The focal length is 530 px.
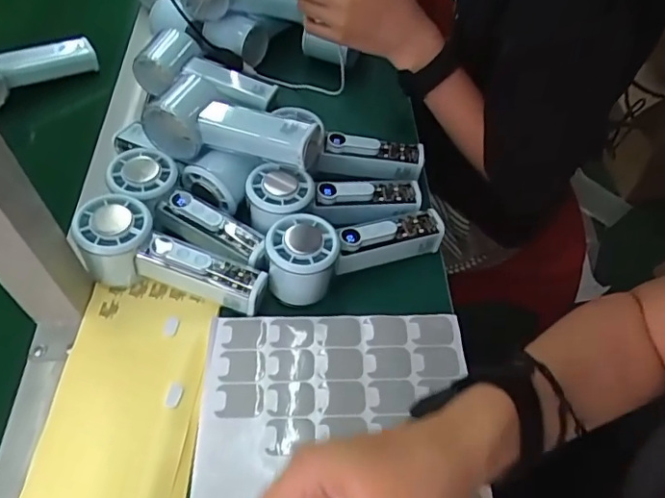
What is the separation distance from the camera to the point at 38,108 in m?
0.611

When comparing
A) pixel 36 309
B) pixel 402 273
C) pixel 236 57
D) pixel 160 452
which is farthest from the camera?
pixel 236 57

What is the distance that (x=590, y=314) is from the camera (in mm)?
375

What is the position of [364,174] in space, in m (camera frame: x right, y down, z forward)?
(0.032, -0.074, 0.529)

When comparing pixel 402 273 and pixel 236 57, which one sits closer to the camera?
pixel 402 273

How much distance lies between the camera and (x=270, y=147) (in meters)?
0.446

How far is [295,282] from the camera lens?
413 millimetres

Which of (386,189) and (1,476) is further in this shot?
(386,189)

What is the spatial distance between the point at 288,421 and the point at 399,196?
0.222 meters

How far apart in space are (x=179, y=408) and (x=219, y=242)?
0.440 feet

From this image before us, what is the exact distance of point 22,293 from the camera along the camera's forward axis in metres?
0.399

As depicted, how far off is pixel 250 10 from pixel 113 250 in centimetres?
35.1

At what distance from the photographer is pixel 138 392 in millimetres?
400

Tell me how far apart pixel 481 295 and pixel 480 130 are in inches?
14.08

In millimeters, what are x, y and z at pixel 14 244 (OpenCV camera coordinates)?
(-208, -3, 354)

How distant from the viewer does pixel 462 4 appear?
0.564 m

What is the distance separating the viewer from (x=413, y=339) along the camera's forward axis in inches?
16.51

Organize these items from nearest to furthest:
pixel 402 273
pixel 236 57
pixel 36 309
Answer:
pixel 36 309 → pixel 402 273 → pixel 236 57

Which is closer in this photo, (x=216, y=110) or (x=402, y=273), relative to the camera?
(x=216, y=110)

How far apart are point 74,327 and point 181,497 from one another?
171mm

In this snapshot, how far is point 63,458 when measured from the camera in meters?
0.366

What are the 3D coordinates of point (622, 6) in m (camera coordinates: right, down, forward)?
(0.283, -0.237, 0.514)

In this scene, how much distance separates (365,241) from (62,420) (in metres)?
0.259
